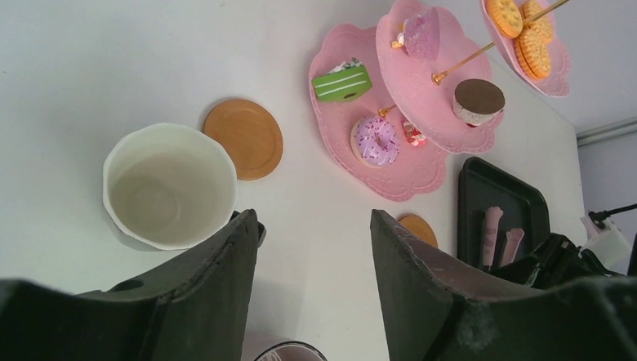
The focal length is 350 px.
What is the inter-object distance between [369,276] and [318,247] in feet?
0.258

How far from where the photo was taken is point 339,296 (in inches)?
15.68

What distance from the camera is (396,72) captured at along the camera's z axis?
0.385m

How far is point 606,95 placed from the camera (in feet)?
2.493

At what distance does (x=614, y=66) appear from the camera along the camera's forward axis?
0.687 metres

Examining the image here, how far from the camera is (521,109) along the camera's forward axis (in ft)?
2.423

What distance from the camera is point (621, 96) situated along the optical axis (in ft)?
2.478

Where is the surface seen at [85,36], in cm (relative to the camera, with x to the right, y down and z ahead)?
(-21.4, -13.2, 31.7)

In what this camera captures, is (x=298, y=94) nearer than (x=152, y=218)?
No

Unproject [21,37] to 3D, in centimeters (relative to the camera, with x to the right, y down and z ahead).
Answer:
(-24.9, -12.0, 29.0)

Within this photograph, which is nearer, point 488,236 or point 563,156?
point 488,236

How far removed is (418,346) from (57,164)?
0.316m

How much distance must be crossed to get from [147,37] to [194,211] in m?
0.191

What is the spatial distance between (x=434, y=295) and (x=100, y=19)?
38.7 centimetres

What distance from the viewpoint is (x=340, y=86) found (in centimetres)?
42.4

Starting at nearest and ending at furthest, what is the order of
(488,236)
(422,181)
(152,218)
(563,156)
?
(152,218) → (422,181) → (488,236) → (563,156)

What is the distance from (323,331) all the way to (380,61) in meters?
0.291

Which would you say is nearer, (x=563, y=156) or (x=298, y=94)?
(x=298, y=94)

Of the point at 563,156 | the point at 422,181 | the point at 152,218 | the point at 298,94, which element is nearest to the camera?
the point at 152,218

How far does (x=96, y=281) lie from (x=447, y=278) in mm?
296

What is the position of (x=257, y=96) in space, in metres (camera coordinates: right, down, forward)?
(-0.070, -0.096, 0.399)

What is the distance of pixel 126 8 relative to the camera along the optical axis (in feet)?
1.123

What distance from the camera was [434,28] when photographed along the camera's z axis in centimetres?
37.8
